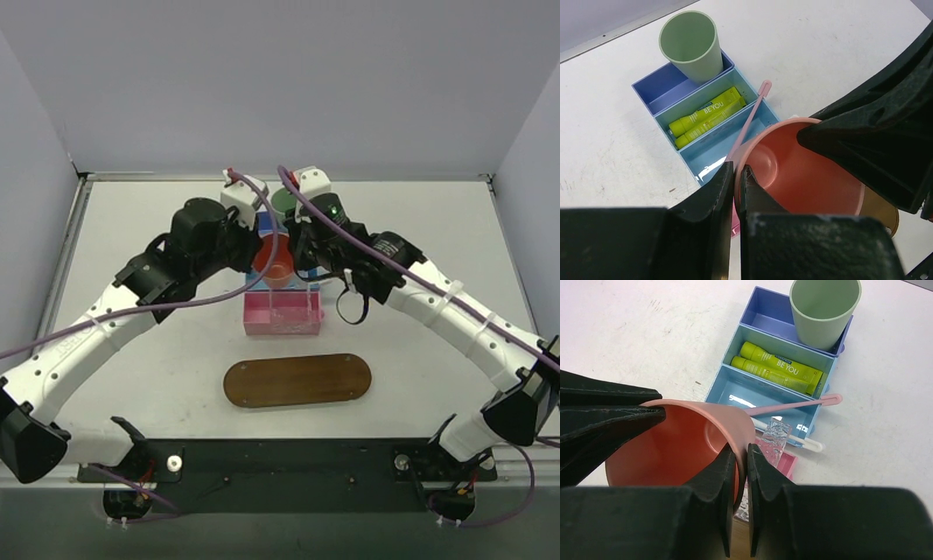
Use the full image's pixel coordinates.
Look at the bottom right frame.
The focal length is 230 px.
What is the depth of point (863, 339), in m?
0.430
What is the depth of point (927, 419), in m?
0.401
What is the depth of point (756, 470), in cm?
9.4
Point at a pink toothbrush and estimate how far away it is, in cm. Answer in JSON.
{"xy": [793, 406], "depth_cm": 35.5}
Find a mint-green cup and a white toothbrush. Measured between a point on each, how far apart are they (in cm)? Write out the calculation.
Mint-green cup: pixel (824, 309), depth ≈ 36.1 cm
White toothbrush: pixel (802, 441), depth ≈ 33.0 cm
Offset across the image ≈ 21.0 cm
Depth offset = 36.1 - 33.0 = 3.1 cm
Total distance = √(offset across the image² + depth offset²) = √(21.0² + 3.1²) = 21.2 cm
